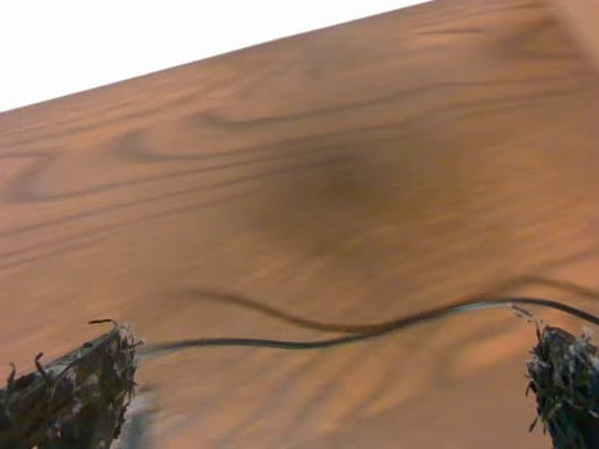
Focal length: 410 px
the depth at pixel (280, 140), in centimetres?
36.3 centimetres
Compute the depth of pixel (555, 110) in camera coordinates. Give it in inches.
14.4 inches
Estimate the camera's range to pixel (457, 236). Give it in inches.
12.7 inches
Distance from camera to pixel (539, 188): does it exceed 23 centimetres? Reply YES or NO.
YES
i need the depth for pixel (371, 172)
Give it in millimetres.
347 millimetres
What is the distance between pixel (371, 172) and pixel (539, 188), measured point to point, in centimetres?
14.6 centimetres
